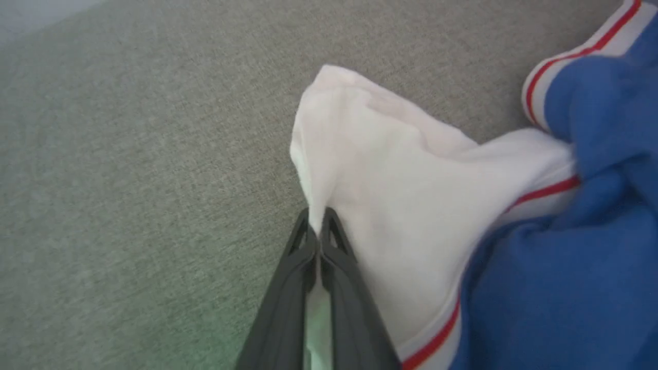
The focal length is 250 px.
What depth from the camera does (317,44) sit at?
0.148 metres

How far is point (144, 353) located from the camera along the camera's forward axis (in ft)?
0.302

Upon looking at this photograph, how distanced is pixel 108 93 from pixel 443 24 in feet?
0.660

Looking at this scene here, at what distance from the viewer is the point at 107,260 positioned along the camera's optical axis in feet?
0.340

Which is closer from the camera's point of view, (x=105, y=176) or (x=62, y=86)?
(x=105, y=176)

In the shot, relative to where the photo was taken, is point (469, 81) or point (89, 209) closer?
point (89, 209)

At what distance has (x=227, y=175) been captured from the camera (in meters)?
0.117

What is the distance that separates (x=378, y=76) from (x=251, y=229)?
0.103m

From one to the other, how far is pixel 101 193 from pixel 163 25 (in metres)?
0.115

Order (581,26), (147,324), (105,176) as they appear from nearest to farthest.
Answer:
1. (147,324)
2. (105,176)
3. (581,26)

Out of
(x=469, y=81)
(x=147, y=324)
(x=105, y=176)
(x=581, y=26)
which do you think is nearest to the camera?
(x=147, y=324)

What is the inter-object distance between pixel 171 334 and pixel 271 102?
110mm

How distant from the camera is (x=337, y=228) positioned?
89 millimetres

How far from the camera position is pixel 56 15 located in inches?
6.81

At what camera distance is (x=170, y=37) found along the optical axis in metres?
0.154

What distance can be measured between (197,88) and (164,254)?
0.284 feet

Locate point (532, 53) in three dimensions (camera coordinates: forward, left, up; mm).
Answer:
(148, -124, 76)

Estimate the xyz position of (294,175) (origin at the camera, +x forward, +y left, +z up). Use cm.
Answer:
(11.6, 1.5, 0.1)

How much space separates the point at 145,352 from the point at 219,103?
0.113 metres

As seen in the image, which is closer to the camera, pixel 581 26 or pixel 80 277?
pixel 80 277

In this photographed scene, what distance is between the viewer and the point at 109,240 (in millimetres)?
106

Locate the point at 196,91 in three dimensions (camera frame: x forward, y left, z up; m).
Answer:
(0.135, 0.070, 0.047)

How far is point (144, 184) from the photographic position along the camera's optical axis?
0.116m
